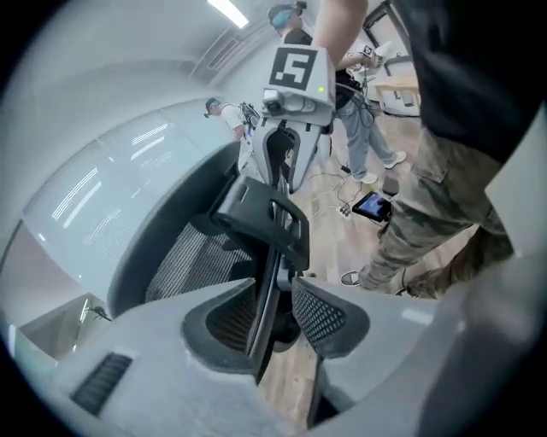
What's the range from the camera to the point at [322, 209], in cm?
134.8 centimeters
What's the range from the camera to the point at [260, 155], in cm?
18.3 centimeters
What's the range from the camera to the point at [330, 122], in cm?
13.4 centimeters
What's the range from the camera to the point at [333, 219], in cm?
118.7 centimeters
What's the range from the camera to the point at [335, 241], in cm?
104.7 centimeters
